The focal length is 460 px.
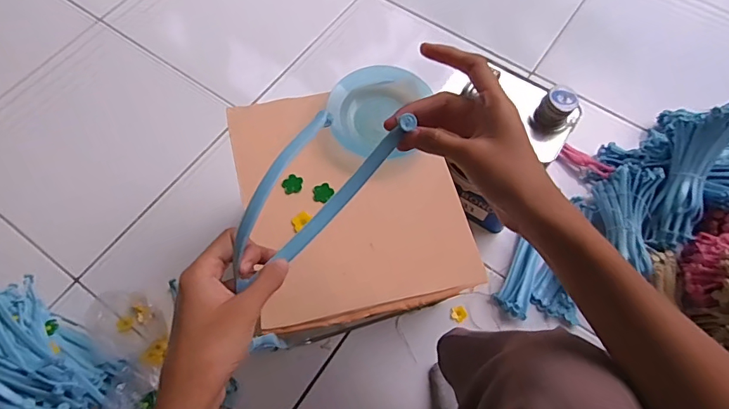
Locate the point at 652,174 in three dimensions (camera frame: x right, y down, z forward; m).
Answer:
(0.437, -0.046, 0.695)

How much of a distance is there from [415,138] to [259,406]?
19.63 inches

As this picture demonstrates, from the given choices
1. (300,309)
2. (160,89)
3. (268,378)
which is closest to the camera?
(300,309)

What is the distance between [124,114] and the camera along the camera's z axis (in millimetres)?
1096

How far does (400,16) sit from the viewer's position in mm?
967

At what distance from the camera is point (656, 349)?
28.1 centimetres

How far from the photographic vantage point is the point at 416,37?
969 mm

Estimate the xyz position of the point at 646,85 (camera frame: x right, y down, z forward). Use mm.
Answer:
(654, -276, 1063)

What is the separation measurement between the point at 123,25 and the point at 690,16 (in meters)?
1.152

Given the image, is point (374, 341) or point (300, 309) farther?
point (374, 341)

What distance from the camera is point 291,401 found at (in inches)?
25.72

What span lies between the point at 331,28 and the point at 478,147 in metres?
0.802

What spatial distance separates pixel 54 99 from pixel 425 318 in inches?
36.34

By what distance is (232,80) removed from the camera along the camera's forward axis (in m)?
1.057

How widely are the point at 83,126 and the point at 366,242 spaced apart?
882 millimetres

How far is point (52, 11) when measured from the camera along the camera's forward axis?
138.0cm

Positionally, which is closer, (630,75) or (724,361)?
(724,361)

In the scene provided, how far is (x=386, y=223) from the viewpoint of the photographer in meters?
0.510

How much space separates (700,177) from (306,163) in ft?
1.938

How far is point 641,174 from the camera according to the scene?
710mm

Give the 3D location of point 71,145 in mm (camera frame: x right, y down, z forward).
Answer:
(-669, -136, 1048)

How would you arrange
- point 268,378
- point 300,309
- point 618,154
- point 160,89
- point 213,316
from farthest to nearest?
point 160,89
point 618,154
point 268,378
point 300,309
point 213,316
